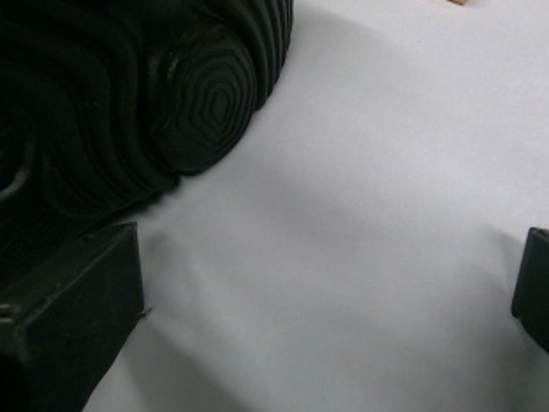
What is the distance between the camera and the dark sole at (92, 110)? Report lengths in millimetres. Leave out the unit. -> 72
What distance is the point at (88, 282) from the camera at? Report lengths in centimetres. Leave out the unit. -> 6.4
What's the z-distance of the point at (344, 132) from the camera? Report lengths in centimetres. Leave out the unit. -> 12.1
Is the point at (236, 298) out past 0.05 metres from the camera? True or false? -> true
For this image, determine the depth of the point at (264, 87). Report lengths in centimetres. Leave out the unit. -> 11.8
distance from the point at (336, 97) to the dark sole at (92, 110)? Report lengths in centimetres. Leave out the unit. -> 8.0
